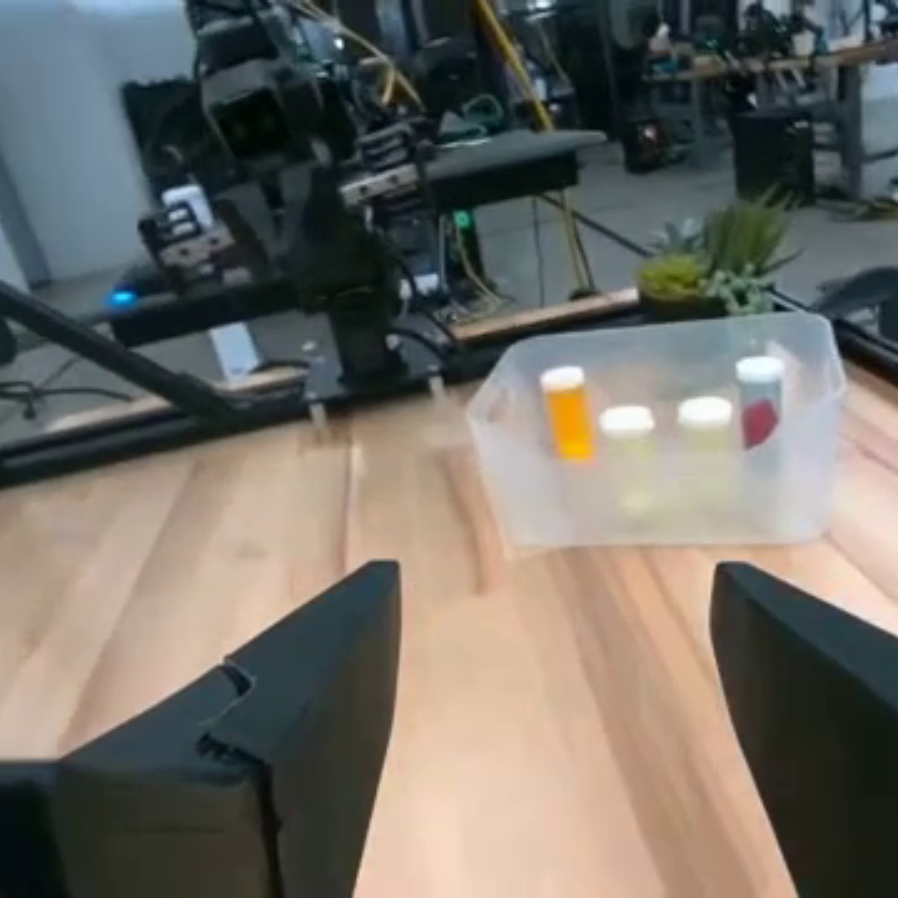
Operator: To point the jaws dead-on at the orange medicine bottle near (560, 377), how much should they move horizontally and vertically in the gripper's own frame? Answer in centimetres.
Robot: 3.4 centimetres right, 8.1 centimetres down.
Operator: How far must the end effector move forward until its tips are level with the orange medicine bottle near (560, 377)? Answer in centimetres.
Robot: 40.4 centimetres.
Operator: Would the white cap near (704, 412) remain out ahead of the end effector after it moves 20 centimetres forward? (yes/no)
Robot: Yes.
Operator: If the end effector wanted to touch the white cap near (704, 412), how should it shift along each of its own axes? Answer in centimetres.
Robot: 10.3 centimetres right, 7.5 centimetres down, 31.4 centimetres forward.
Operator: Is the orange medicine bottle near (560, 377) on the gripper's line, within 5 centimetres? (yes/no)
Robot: No.
